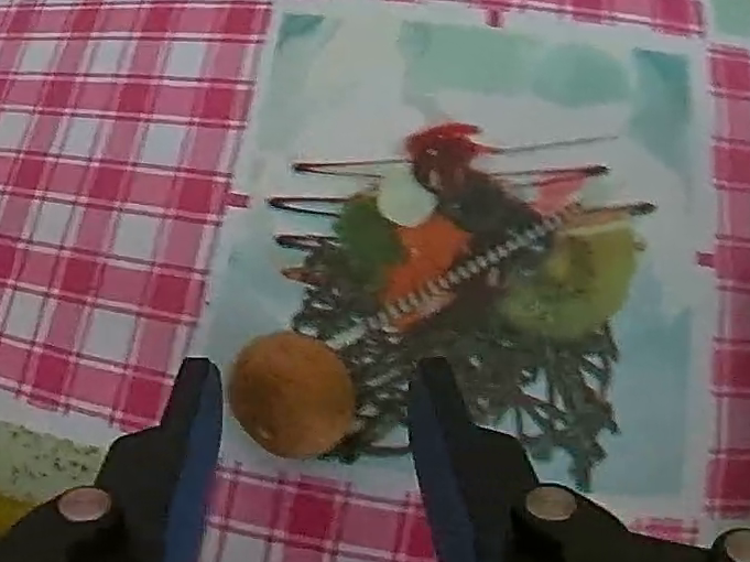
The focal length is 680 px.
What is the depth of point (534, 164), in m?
0.158
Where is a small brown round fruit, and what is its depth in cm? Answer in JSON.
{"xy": [292, 396], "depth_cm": 12.6}
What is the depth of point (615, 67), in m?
0.163
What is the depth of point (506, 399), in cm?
13.9
